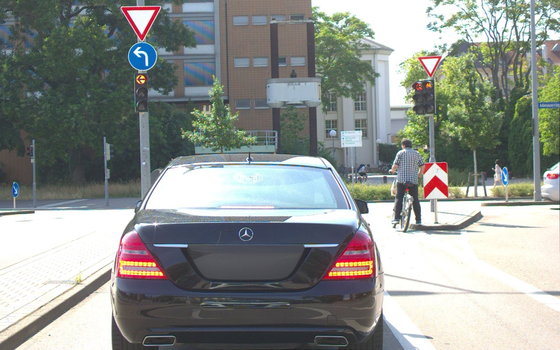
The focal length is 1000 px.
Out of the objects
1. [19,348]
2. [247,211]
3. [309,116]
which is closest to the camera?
[247,211]

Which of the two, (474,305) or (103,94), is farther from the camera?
(103,94)

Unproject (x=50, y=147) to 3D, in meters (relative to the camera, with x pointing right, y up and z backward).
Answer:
(-13.45, 1.40, -58.97)

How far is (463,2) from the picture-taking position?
78238 mm

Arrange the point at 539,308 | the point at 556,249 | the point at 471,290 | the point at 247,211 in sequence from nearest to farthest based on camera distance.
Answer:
1. the point at 247,211
2. the point at 539,308
3. the point at 471,290
4. the point at 556,249

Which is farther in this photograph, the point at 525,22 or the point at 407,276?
the point at 525,22

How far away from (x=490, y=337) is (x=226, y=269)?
10.6 feet

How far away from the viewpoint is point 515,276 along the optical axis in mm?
12875

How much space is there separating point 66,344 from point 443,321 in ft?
11.6

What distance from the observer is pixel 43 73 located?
59.0 metres

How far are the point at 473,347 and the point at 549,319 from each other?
5.54ft

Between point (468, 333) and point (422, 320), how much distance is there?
0.78 meters

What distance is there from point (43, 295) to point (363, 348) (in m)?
4.97

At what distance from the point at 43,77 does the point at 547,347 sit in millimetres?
54319

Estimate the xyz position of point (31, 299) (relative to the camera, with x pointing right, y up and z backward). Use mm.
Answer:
(-2406, -1247, -9758)

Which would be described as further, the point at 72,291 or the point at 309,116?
the point at 309,116

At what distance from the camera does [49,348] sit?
7.82 m

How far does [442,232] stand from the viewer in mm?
19816

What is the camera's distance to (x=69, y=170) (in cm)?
7058

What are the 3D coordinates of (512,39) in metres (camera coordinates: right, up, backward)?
(17.71, 9.92, -75.58)

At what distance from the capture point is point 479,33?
259ft

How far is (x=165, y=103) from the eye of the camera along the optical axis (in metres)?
71.2

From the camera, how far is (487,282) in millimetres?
12244
